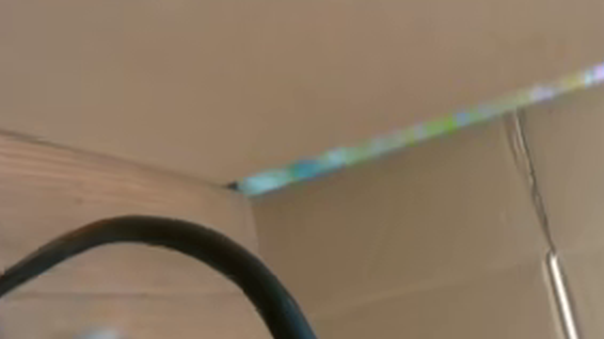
Question: In terms of distance to the camera, which is greater: the spot at column 457, row 26 or the spot at column 306, row 199?
Answer: the spot at column 306, row 199

Question: what is distance of the spot at column 573, row 301 to the camera
A rough figure will do.
Answer: around 35 inches

Question: how far is it the spot at column 573, row 301 to the spot at column 457, row 26
A rough figure will do.
Answer: around 16 inches

Question: How far away does the spot at column 481, row 312 sit from the point where this was shot? A rough figure will do.
Answer: around 37 inches

Question: How far is the spot at column 536, row 94 from me, looking through this camera? A rough figure will do.
Answer: around 37 inches

Question: Let me know the depth of the spot at column 387, row 329. A rough figure will do.
Answer: around 40 inches

